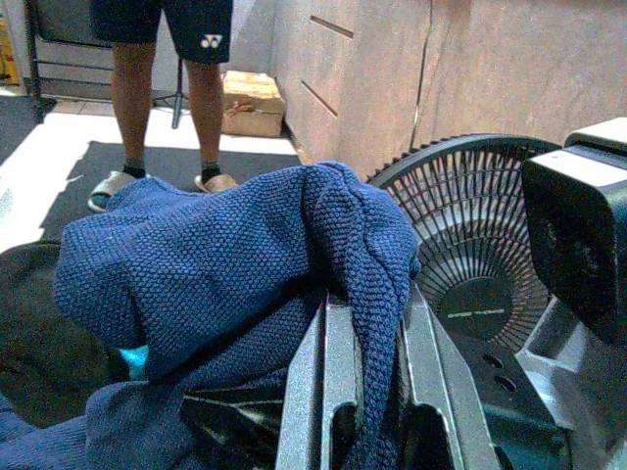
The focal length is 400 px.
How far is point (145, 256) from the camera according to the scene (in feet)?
0.281

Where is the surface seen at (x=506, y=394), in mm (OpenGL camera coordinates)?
(51, -42, -107)

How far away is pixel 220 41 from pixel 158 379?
1148 mm

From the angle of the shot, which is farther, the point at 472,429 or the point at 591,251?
the point at 591,251

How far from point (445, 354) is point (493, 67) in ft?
2.526

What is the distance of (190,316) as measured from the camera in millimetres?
88

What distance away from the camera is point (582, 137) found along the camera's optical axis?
0.364ft

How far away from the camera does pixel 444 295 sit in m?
0.384

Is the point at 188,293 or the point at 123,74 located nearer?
the point at 188,293

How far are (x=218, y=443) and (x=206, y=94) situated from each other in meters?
1.211

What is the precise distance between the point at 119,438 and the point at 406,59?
1017mm

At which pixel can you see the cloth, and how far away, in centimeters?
(378, 294), 7.4 centimeters

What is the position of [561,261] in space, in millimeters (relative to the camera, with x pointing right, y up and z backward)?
(65, -7, -105)

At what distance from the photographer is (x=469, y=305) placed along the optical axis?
39.2cm

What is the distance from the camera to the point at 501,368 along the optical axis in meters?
0.116

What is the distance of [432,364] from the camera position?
0.068 meters

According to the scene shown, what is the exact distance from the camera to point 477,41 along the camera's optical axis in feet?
2.436

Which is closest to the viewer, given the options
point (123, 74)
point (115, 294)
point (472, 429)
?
point (472, 429)
